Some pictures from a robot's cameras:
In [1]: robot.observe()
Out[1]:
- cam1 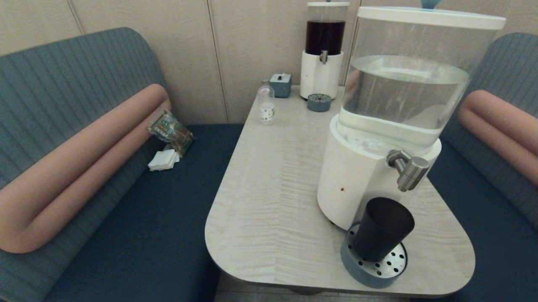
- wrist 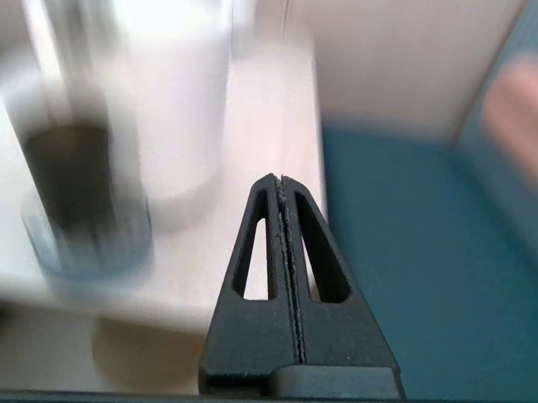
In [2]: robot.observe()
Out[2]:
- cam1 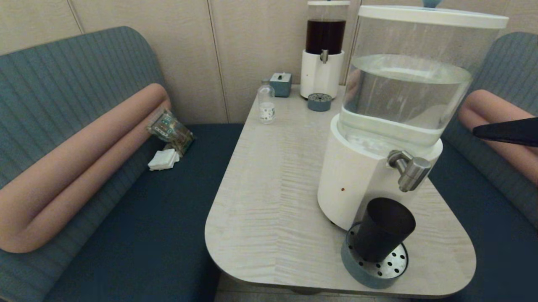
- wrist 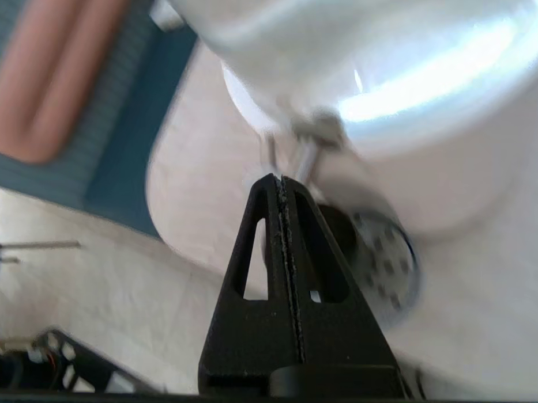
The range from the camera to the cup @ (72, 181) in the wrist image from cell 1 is 30.4 centimetres.
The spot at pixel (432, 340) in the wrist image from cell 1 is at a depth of 73.1 centimetres.
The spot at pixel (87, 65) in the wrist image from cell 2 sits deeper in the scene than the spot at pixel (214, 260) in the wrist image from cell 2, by 51.9 centimetres.
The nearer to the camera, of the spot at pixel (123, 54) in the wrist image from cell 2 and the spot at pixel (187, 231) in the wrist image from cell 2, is the spot at pixel (187, 231) in the wrist image from cell 2.
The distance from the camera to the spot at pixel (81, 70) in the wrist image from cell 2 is 101.4 centimetres.
